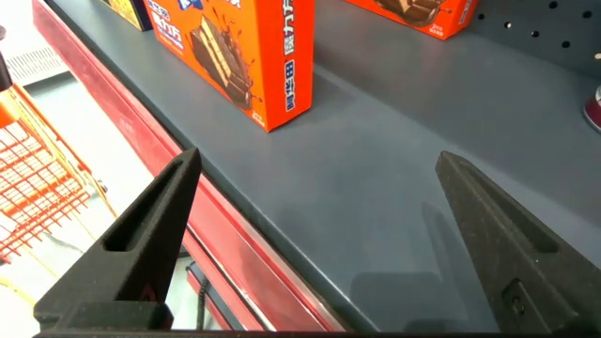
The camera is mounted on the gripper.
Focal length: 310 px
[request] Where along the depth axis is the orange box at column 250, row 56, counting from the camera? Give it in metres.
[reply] about 0.152 metres
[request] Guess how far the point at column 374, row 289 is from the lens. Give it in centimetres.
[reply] about 12.6 centimetres
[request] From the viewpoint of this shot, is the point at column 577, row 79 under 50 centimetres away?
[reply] yes
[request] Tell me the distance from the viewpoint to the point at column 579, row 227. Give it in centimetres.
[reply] about 14.4 centimetres
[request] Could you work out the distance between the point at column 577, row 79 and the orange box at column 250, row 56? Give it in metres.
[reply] about 0.234 metres
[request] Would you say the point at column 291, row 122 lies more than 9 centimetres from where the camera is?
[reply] yes
